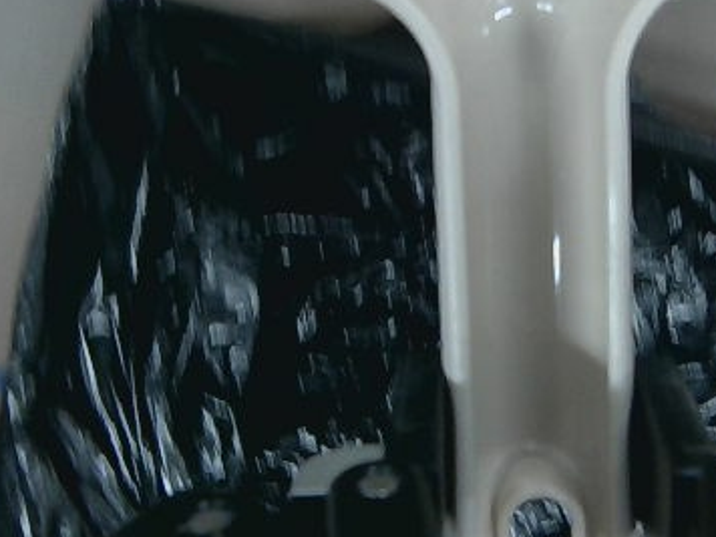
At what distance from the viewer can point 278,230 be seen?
1.036 feet

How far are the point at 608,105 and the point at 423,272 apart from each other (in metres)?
0.182

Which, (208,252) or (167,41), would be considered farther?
(208,252)

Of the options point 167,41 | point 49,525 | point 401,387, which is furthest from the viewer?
point 49,525

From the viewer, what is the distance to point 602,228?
14.6cm

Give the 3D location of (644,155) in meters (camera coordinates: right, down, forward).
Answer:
(0.090, -0.035, 0.287)

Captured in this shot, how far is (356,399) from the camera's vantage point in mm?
334

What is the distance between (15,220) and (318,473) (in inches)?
11.73

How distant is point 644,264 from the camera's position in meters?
0.302

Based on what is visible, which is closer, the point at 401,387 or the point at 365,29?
the point at 401,387

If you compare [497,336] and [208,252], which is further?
[208,252]

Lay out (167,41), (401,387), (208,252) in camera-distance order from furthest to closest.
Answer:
(208,252), (167,41), (401,387)

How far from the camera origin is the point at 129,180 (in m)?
0.301

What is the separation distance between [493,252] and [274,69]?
168 mm

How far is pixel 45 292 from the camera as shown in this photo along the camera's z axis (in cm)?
31.4

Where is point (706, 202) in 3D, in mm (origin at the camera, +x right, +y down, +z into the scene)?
(111, -21, 289)

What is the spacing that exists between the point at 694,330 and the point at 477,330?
7.16 inches

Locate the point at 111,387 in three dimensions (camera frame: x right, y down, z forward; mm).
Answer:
(-80, 38, 324)

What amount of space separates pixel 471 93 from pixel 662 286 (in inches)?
7.05

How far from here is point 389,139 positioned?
0.305 meters

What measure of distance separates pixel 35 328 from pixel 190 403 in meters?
0.055

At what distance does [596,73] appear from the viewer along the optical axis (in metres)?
0.145

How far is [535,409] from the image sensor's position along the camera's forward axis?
0.507 ft
